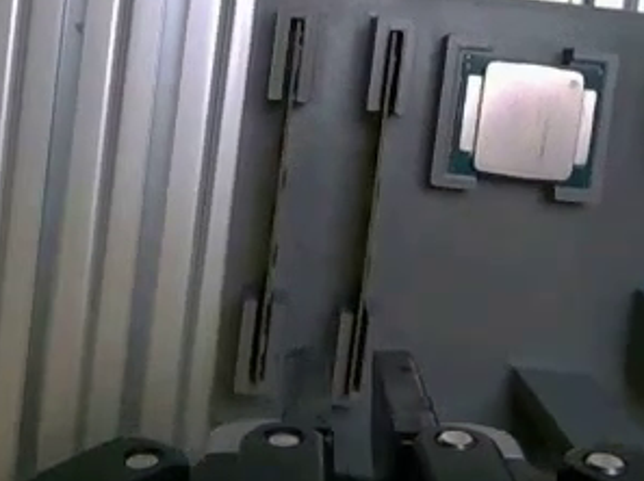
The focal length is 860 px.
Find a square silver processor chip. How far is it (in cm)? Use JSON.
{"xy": [532, 102], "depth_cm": 31.9}
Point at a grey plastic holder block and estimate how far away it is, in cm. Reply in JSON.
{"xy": [484, 280], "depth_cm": 33.5}
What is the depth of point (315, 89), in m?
0.333
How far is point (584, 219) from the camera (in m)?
0.334
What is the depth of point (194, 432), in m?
0.347
